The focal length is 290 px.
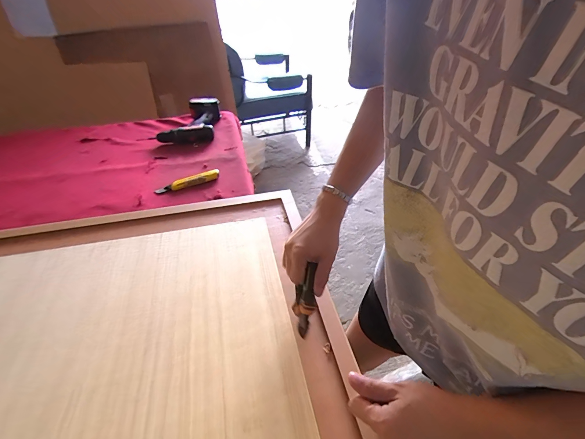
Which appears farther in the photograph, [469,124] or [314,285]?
[314,285]

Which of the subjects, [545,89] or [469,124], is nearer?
[545,89]

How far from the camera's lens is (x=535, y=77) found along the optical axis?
165 mm

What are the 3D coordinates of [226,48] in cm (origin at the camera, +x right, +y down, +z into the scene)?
(-40.7, -106.0, 183.0)

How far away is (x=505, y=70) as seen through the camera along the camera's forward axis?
0.176 metres

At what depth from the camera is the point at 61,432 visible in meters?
0.376

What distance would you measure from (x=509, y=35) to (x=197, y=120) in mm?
978

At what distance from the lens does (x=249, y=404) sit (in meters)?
0.395

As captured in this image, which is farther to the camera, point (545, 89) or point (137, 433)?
point (137, 433)

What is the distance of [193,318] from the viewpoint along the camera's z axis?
1.607 feet

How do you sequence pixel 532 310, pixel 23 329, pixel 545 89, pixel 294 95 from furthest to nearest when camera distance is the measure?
1. pixel 294 95
2. pixel 23 329
3. pixel 532 310
4. pixel 545 89

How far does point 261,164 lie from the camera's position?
222.0cm

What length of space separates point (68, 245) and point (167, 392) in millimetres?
403

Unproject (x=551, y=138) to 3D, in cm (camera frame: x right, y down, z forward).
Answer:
(14.7, -4.6, 16.8)

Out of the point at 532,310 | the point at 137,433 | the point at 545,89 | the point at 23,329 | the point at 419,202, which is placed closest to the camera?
the point at 545,89

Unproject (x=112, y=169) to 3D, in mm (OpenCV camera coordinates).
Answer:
(-527, -146, 864)

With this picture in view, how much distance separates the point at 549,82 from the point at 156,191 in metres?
0.779

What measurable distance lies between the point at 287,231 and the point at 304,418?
0.348 meters

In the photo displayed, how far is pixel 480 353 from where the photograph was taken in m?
0.280

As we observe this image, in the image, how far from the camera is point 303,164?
2.305 m

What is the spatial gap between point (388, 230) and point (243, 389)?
29.4 centimetres

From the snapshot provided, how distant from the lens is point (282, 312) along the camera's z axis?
1.639 feet

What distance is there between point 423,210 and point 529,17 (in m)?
0.183
